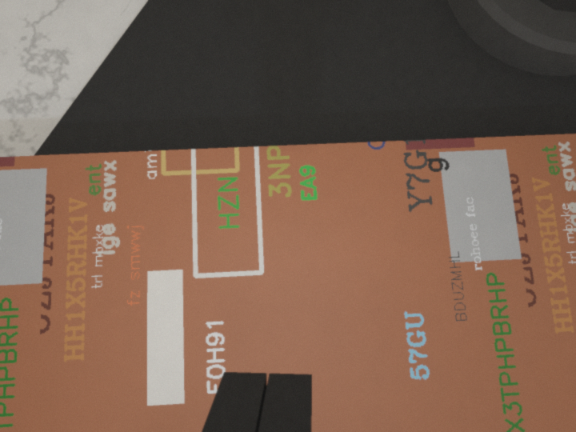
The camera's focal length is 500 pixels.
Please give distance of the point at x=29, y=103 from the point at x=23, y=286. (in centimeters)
7.5 centimeters

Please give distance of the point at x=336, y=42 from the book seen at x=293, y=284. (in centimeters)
10.2 centimeters

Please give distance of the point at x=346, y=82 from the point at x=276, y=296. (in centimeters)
9.1 centimeters

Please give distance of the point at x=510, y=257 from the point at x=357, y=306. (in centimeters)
5.9 centimeters

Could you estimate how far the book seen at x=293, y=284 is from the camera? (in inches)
7.0 inches

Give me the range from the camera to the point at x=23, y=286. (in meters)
0.174 meters

